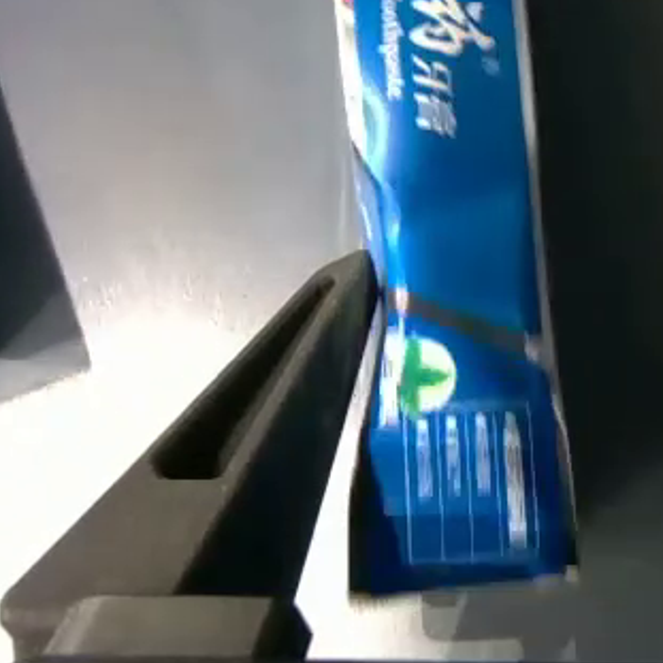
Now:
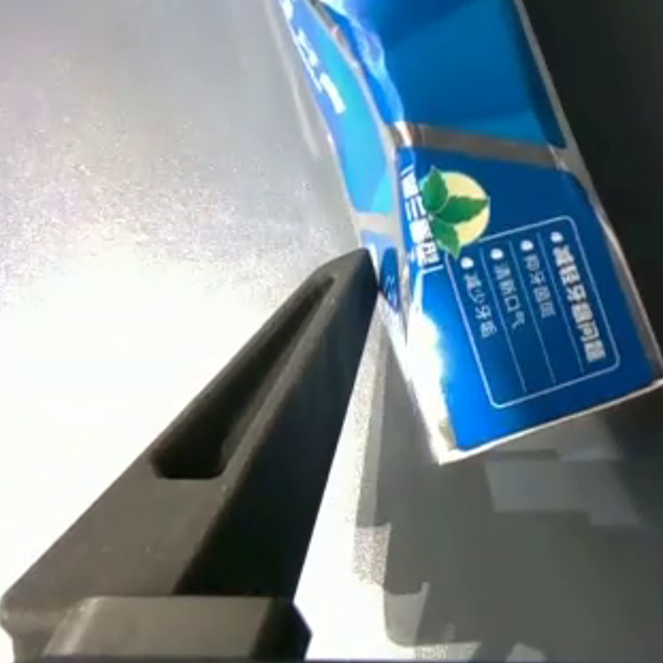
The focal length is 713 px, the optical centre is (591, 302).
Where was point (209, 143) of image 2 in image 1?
[295, 255]
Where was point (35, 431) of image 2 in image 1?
hidden
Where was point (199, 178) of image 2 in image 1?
[283, 286]
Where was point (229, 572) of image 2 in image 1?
on the gripper
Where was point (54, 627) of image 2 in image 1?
on the gripper
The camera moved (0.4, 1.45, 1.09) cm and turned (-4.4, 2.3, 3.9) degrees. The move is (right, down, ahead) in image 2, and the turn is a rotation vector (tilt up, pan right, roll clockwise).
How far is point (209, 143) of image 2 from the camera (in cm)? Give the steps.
In image 1: (295, 255)
Lens distortion: small
Without the rotation = (295, 255) rotated by (4.4, -2.3, -3.9) degrees = (254, 220)
Shift in y = 220 - 143 = 77 px
Pixels from centre = 220 - 302 = -82 px
Depth = (focal length · move down - pixels from centre · move ahead) / shift = (713 · 1.45 - (-82) · 1.09) / 77 = (1033.85 - (-89.38)) / 77 = 1123.23 / 77 = 14.6 cm
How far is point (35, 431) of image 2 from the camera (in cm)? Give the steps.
In image 1: hidden, so can't triangulate
Estimated depth ≈ 13.1 cm
